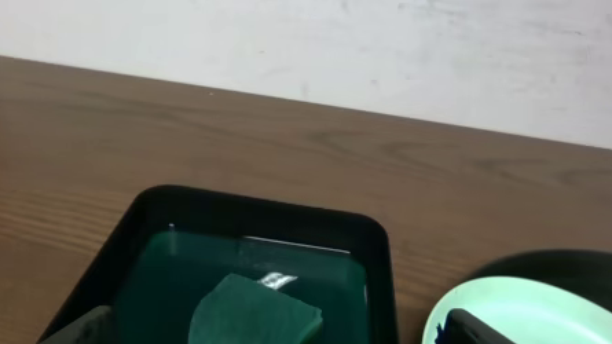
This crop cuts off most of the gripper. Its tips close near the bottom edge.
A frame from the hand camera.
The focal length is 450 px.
[request] Is the wet green tray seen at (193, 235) on the gripper's right or left side?
[reply] left
[request] The green sponge — left of the gripper or not?
[reply] Yes.
[request] What is the projected distance from the fingertips to the green sponge along the approach direction? Measure in inches. Leave out the unit.
[reply] 4.8
[request] Where along the depth axis is the wet green tray, counting from the camera? Measure in inches. Leave out the unit.
[reply] 14.0
